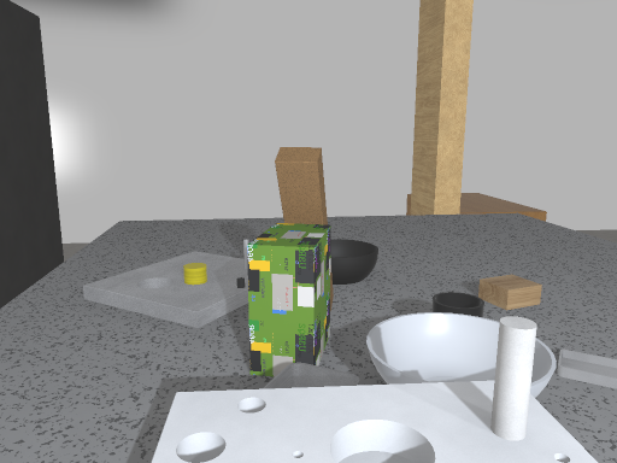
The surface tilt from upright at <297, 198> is 29 degrees.
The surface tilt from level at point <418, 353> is 45 degrees.
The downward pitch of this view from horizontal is 12 degrees.
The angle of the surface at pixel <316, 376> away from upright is 0 degrees.
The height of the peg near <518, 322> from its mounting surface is 5.8 cm.
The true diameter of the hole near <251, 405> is 1.6 cm.
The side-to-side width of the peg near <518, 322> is 1.7 cm.
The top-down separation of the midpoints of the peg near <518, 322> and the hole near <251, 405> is 13.5 cm.
